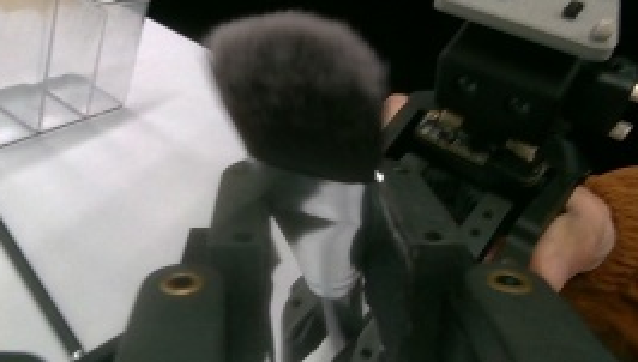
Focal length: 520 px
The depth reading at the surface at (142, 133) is 36.4 cm.
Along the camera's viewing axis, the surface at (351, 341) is 14.4 cm out.
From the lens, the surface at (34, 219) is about 25.7 cm away.
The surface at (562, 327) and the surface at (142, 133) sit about 34.3 cm from each other.
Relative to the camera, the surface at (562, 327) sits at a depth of 6.1 cm.
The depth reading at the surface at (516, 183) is 19.5 cm.
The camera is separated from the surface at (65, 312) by 22.1 cm.
